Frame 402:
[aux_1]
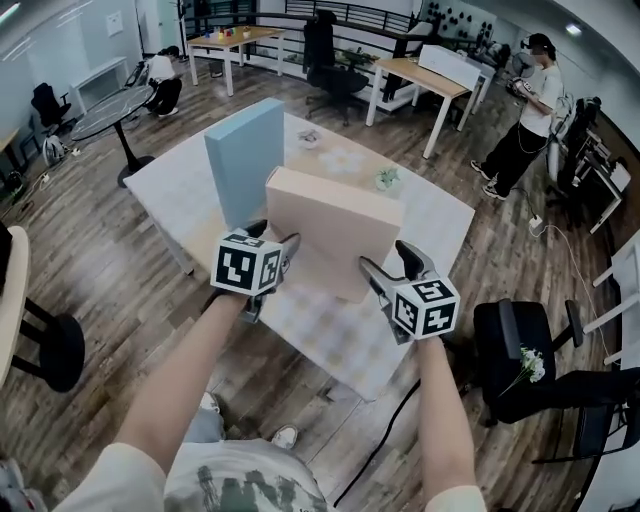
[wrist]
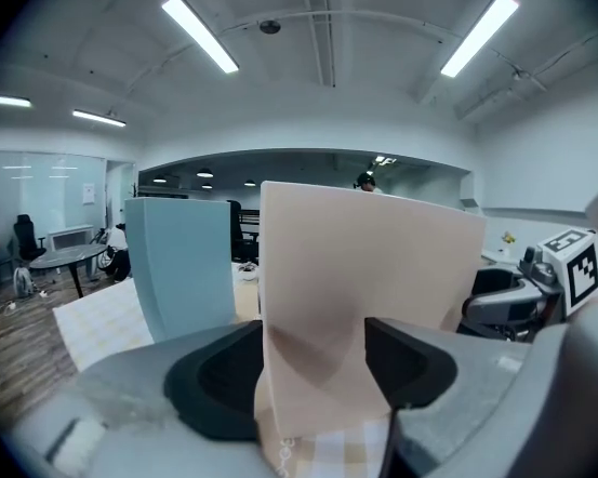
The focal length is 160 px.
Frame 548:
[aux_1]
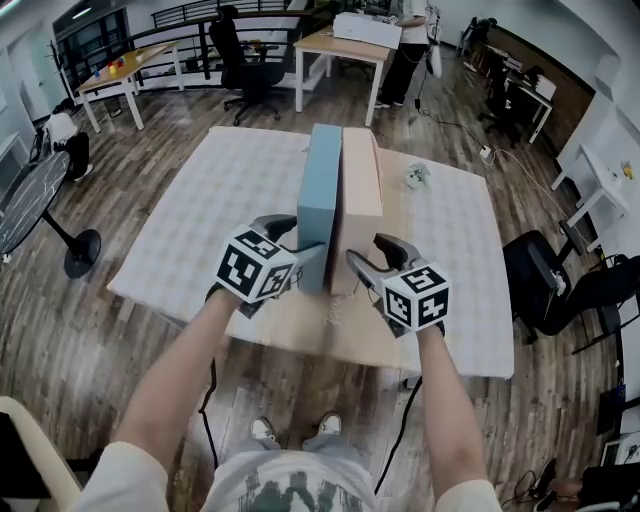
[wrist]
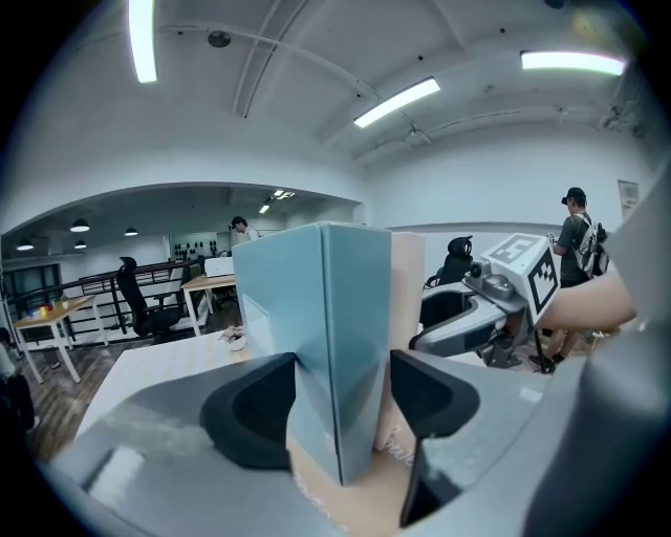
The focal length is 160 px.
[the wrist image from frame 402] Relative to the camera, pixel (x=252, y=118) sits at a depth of 2.57 metres.
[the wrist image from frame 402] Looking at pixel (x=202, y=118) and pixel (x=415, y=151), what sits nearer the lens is pixel (x=415, y=151).
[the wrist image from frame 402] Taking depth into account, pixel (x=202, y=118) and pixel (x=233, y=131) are 0.94 metres apart.
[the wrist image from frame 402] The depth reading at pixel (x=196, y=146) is 2.93 metres.
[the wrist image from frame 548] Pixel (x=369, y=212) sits 3.46 metres from the camera.
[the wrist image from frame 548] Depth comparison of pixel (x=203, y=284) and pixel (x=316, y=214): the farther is pixel (x=316, y=214).
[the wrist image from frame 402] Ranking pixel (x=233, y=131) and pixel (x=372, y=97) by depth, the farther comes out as pixel (x=233, y=131).
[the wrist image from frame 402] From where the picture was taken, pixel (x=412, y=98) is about 1.89 metres away.
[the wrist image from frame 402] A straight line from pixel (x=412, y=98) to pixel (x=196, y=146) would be 4.24 metres long.
